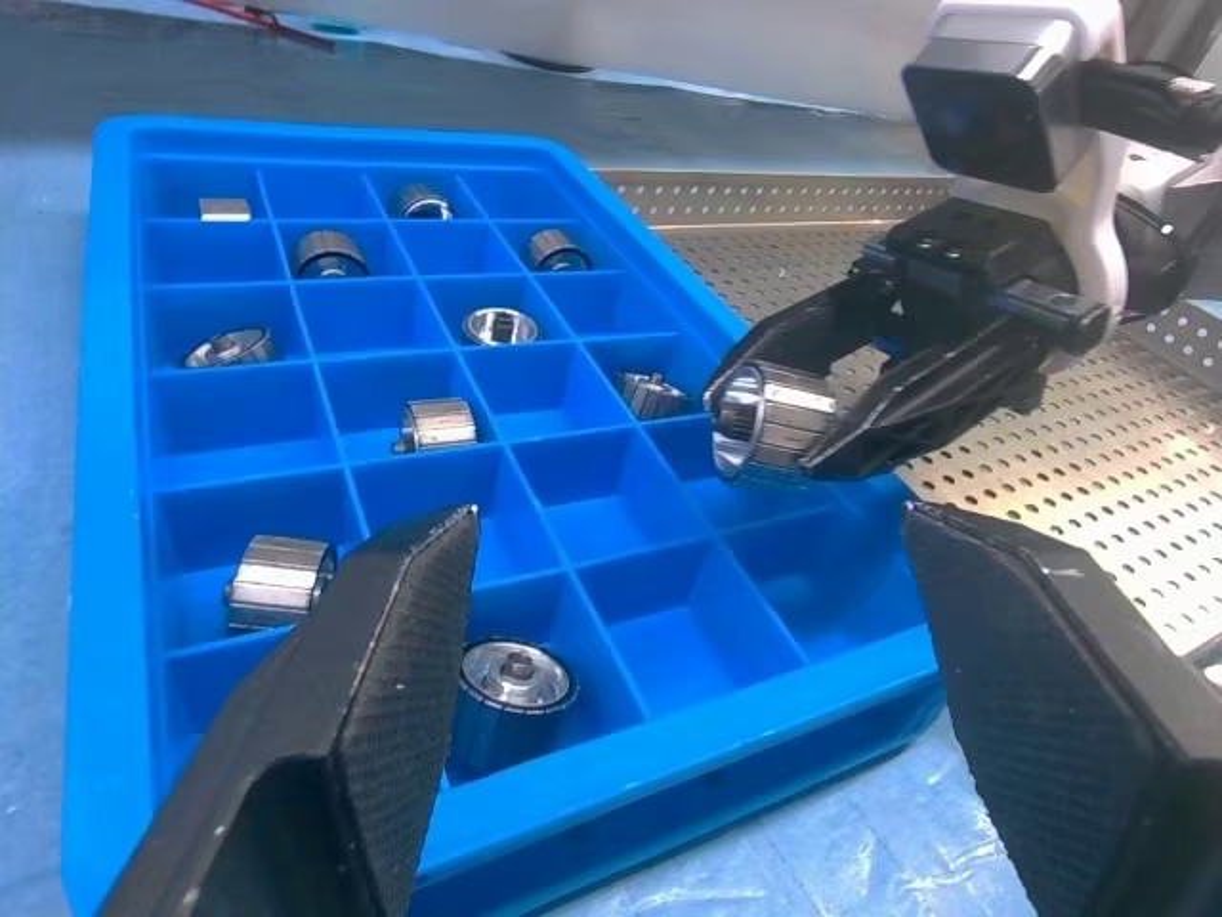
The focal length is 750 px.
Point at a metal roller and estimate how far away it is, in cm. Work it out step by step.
Position in the image: (774, 411)
Opposite edges: (754, 480), (785, 370)
Apparent size = sqrt((785 - 754)**2 + (480 - 370)**2) = 114 px
Actual size ~ 3.1 cm
Distance = focal length * actual size / apparent size = 750 * 3.1 / 114 = 20.4 cm
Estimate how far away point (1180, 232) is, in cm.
23.2
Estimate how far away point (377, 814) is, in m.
0.066
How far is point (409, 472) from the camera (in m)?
0.229
